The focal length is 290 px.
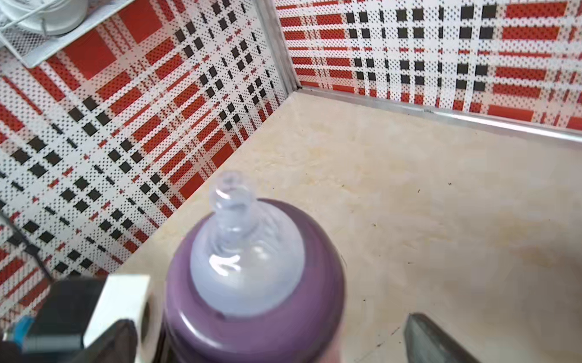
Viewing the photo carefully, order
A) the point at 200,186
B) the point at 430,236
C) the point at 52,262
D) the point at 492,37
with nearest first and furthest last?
1. the point at 430,236
2. the point at 492,37
3. the point at 52,262
4. the point at 200,186

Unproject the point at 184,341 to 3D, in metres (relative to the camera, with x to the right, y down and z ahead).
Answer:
(-0.032, 0.045, 0.086)

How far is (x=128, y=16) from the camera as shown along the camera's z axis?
0.515 meters

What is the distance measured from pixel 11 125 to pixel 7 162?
0.060 metres

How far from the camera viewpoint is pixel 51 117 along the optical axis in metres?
0.474

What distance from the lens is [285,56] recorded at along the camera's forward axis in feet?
2.645

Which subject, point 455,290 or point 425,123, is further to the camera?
point 425,123

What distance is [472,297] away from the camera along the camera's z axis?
396 millimetres

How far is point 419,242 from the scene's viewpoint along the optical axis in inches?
18.12

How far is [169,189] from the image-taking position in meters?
0.693

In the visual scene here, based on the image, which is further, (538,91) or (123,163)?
(123,163)

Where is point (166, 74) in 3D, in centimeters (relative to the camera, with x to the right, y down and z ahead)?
(-26.9, -21.6, 60.2)

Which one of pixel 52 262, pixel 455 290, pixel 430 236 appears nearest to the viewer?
pixel 455 290

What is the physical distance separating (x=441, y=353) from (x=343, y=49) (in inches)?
27.53

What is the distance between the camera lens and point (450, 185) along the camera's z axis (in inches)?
19.88

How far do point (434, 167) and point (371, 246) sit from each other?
0.598 ft

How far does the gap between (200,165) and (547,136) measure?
701 mm

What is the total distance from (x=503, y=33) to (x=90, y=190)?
78.6cm

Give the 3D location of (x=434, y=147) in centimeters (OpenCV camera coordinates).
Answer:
(26.2, -6.0, 56.3)

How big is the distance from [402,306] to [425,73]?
438mm

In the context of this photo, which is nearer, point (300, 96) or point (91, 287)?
point (91, 287)

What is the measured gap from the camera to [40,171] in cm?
48.8

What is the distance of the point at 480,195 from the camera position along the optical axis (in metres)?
0.479
